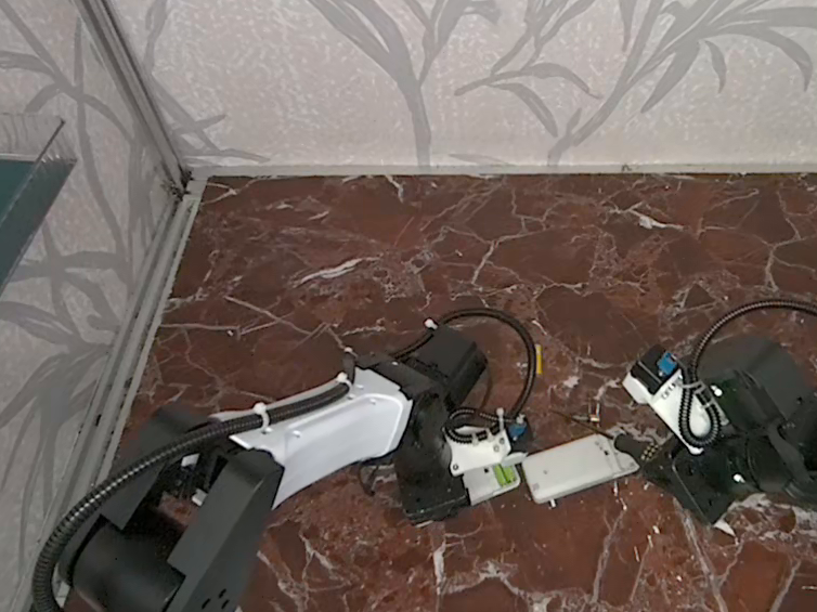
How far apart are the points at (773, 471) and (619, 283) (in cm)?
54.5
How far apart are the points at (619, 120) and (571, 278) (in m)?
0.273
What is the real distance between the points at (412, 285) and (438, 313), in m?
0.060
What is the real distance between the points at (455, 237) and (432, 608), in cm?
51.3
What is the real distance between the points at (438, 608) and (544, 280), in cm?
45.1
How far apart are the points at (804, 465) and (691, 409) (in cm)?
11.7
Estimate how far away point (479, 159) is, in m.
1.276
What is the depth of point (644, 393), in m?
0.710
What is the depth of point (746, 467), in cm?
65.4
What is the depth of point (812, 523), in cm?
89.8
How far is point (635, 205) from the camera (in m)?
1.216
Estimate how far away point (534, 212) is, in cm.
120.1
